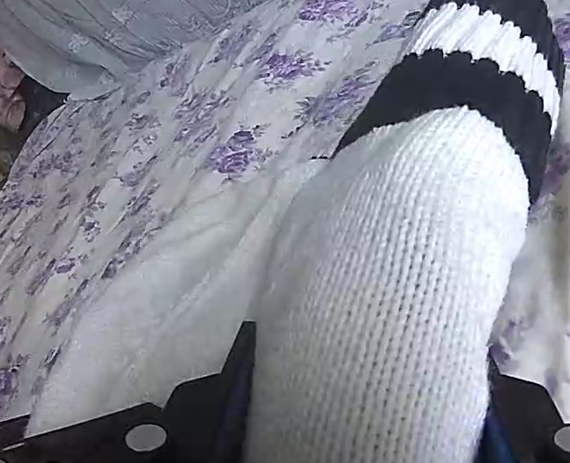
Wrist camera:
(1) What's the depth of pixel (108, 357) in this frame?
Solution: 17.7 centimeters.
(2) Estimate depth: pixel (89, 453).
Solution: 8.1 centimeters.
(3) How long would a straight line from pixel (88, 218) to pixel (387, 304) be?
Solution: 42.6 centimeters.
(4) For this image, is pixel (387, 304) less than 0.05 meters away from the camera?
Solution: No.
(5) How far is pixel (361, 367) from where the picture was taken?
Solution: 8.3 centimeters.
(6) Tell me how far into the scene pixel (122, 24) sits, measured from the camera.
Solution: 88.7 centimeters.
